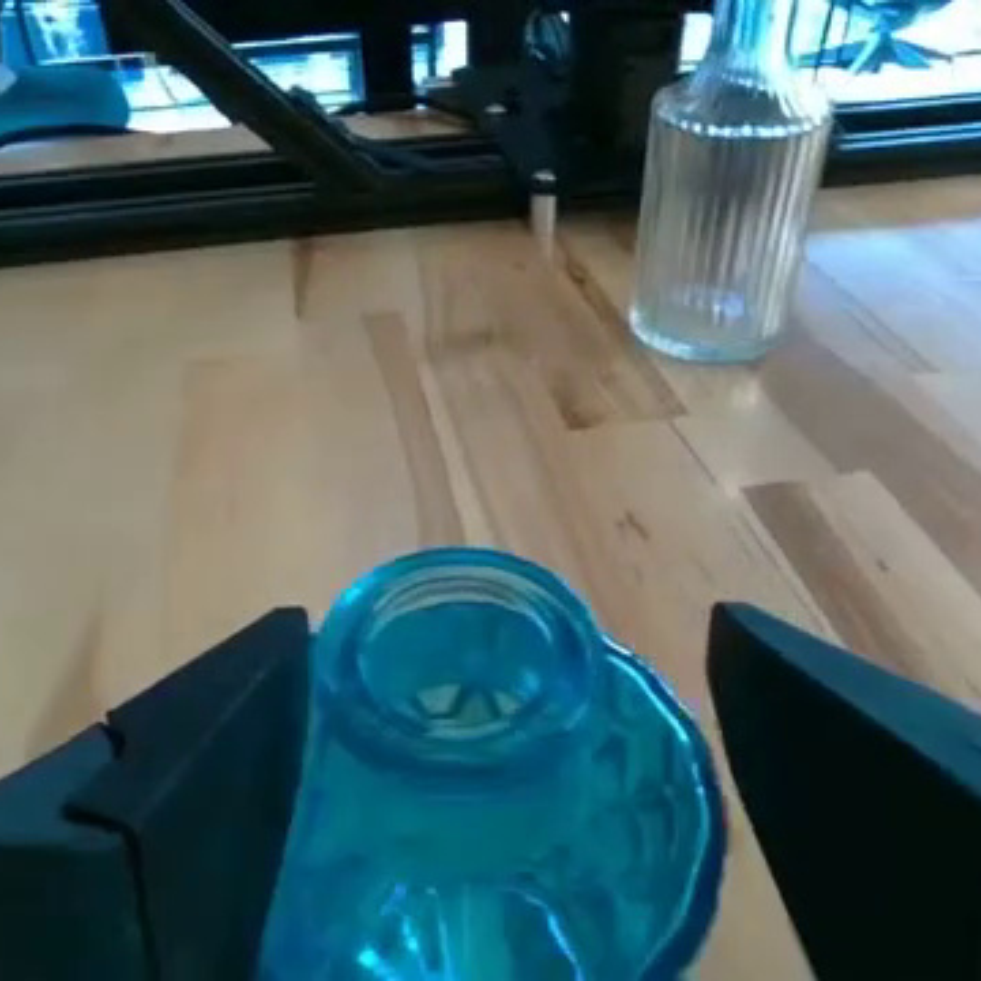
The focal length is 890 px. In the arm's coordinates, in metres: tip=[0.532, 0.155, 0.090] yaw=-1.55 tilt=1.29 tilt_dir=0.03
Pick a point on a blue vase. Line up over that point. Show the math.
Blue vase: at (505, 854)
Going straight down, the gripper lands: below the image
Error right in the image: about -0.003 m
Error up in the image: about -0.018 m (as if seen from straight overhead; perspective puts the point's pixel above the landing spot)
Image right, in the arm's axes = (cos(yaw), sin(yaw)) = (cos(-1.55), sin(-1.55)) = (0.021, -1.000)
Image up, in the arm's axes = (-sin(yaw), cos(yaw)) = (1.000, 0.021)
Move = error right * image right + error up * image up = -0.003 * (0.021, -1.000) + (-0.018) * (1.000, 0.021) = (-0.018, 0.003) m
New position = tip + move = (0.532, 0.155) + (-0.018, 0.003) = (0.514, 0.158) m
Length of the move = sqrt((-0.018)^2 + 0.003^2) = 0.018 m
Lined up before moving (within 0.02 m)? 0.018 < 0.02, so yes
